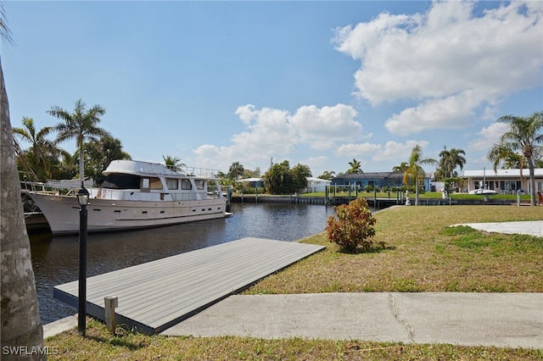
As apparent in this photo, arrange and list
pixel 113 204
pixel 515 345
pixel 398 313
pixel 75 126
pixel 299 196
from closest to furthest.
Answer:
pixel 515 345
pixel 398 313
pixel 113 204
pixel 75 126
pixel 299 196

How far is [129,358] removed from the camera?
3377 millimetres

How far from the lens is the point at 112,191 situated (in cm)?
1852

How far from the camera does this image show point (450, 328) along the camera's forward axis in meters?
3.56

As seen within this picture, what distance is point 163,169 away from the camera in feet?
71.4

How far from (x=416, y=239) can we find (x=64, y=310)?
985cm

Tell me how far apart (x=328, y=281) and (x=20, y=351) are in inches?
186

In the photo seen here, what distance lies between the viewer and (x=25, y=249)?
1904mm

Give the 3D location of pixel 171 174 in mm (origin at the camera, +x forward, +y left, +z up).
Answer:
(22125, 7438, 411)

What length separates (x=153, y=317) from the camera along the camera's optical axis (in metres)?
4.33

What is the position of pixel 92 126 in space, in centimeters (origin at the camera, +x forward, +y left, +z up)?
(2336, 1413, 424)

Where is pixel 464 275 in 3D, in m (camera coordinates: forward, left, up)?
(5.57, -3.63, -1.79)

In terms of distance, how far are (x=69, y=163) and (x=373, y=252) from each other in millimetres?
24014

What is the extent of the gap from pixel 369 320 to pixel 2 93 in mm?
4338

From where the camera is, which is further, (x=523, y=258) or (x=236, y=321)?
(x=523, y=258)

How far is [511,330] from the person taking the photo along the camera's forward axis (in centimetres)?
345

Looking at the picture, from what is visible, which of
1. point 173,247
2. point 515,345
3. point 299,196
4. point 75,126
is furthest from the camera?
point 299,196

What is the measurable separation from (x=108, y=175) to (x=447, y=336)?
21986 millimetres

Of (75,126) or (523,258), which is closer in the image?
(523,258)

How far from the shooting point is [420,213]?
18172 mm

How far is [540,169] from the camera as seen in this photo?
3616 cm

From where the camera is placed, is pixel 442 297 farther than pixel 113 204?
No

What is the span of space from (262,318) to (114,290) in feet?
10.3
